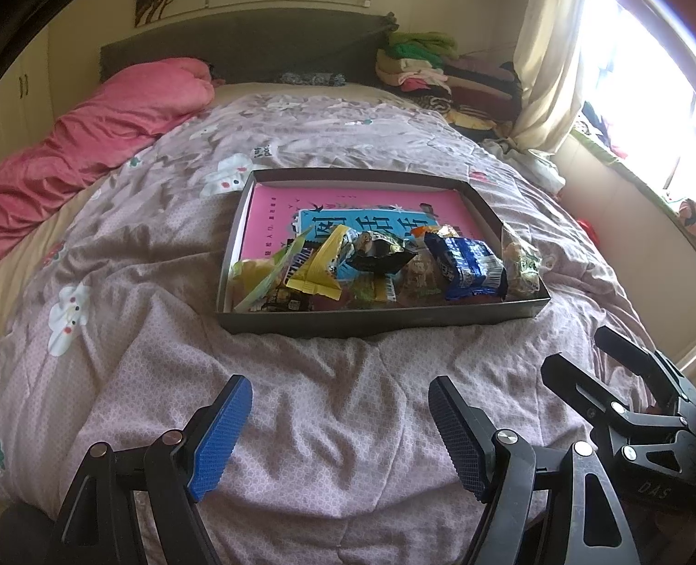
- nearer to lens (the surface at (339, 536) / the surface at (557, 438)): The surface at (339, 536)
- nearer to lens (the surface at (512, 352) / the surface at (273, 133)): The surface at (512, 352)
- nearer to lens (the surface at (558, 141) / the surface at (434, 472)): The surface at (434, 472)
- the surface at (406, 298) depth estimate: 22.3 cm
- estimated 3D distance, the surface at (434, 472) to the surface at (406, 298): 13.3 cm
